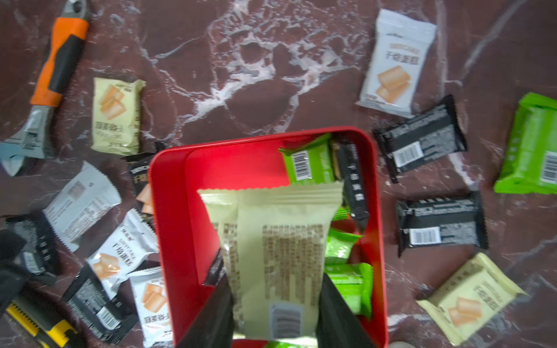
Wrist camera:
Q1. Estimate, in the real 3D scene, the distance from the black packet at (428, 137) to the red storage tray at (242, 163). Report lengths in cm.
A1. ~18.5 cm.

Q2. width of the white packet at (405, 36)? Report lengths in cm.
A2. ~4.6 cm.

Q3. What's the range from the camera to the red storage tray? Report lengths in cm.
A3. ~21.3 cm.

